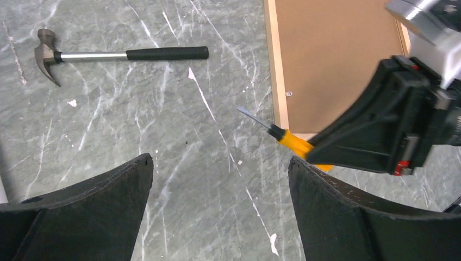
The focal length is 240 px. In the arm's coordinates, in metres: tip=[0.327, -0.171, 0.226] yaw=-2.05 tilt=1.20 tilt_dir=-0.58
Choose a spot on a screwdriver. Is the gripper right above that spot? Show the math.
Screwdriver: pixel (295, 143)
Spot straight below the gripper: (189, 185)
Offset right in the image ≈ 0.098 m
Offset up in the image ≈ 0.036 m
Image right, in the arm's axes = (cos(yaw), sin(yaw)) = (cos(-2.05), sin(-2.05)) = (-0.461, -0.887)
Image up, in the arm's axes = (-sin(yaw), cos(yaw)) = (0.887, -0.461)
Move = offset right · image right + offset up · image up = 0.098 · (-0.461, -0.887) + 0.036 · (0.887, -0.461) = (-0.013, -0.104) m
New position = tip + move = (0.327, -0.171) + (-0.013, -0.104) = (0.314, -0.275) m
Length of the move = √((-0.013)² + (-0.104)²) = 0.105 m
Lined up (within 0.02 m)? 0.105 ≥ 0.02, so no
